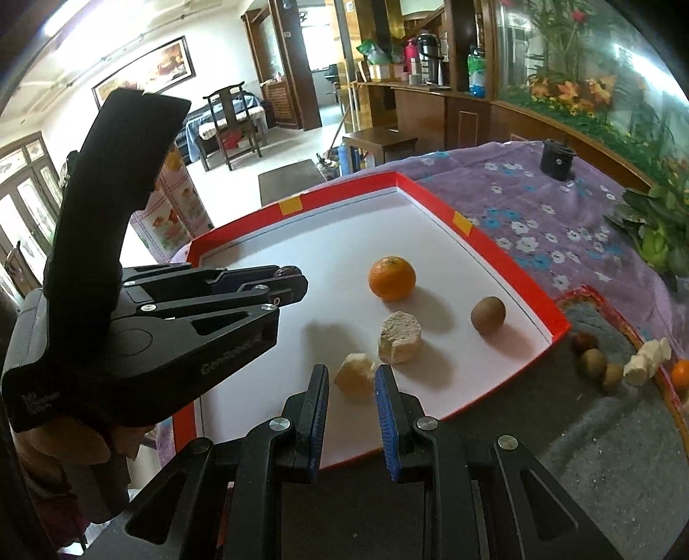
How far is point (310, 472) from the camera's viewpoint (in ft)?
0.209

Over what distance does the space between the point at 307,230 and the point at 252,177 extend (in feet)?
7.872

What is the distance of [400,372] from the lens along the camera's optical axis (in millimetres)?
161

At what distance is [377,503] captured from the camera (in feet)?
0.380

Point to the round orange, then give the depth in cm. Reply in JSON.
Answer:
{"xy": [391, 278], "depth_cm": 17.8}

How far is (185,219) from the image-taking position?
19.74 inches

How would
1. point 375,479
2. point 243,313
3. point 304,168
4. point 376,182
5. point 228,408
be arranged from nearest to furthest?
point 243,313 < point 375,479 < point 228,408 < point 376,182 < point 304,168

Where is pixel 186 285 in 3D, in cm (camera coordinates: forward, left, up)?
(13.4, 9.4, 1.2)

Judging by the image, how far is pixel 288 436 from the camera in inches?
2.88

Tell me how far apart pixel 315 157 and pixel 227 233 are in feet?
7.918

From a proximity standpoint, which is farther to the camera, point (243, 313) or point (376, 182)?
point (376, 182)

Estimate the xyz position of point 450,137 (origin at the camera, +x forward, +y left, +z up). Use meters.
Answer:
(1.163, -0.567, 0.929)

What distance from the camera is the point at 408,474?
63 mm

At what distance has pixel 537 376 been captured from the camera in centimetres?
14.4

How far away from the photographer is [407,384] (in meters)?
0.155

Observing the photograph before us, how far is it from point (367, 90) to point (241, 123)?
155.9 cm

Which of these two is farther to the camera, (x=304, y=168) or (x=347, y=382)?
(x=304, y=168)

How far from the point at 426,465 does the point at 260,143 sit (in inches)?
148.13
